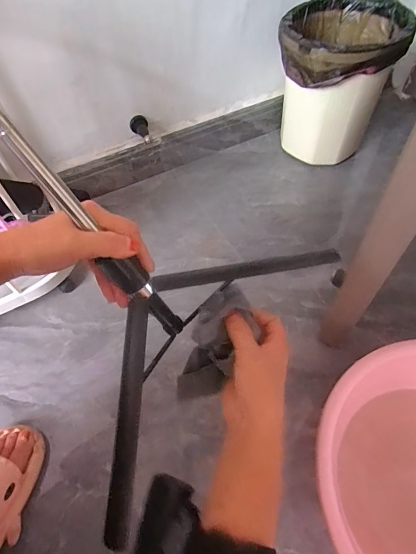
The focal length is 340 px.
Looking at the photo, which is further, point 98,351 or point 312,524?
point 98,351

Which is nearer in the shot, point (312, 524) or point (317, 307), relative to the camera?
point (312, 524)

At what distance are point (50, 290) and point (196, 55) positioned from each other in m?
0.613

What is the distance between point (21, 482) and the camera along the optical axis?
500 mm

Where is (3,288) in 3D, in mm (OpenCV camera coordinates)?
(-383, 21, 634)

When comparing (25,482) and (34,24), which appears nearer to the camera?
(25,482)

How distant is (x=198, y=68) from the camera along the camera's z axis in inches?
31.49

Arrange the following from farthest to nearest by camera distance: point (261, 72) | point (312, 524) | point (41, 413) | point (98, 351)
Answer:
1. point (261, 72)
2. point (98, 351)
3. point (41, 413)
4. point (312, 524)

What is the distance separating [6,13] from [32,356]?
580 mm

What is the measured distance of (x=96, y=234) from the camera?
0.295 m

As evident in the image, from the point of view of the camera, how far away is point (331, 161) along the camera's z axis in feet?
2.978

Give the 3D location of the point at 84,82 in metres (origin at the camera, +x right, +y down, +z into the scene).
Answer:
(-0.242, -0.382, 0.667)

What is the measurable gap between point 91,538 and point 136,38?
86.6 cm

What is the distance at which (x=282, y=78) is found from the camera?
90.9 cm

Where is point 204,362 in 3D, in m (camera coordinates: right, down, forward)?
(-0.003, 0.094, 0.375)

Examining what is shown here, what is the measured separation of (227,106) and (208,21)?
203 mm

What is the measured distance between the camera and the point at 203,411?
0.579 metres

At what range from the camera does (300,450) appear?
0.527 metres

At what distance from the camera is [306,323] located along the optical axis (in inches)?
25.87

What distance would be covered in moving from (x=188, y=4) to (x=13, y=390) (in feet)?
2.681

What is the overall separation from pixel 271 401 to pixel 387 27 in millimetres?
952

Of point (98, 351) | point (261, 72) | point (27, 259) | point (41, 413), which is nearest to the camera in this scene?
point (27, 259)

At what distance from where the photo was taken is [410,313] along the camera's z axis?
659 millimetres
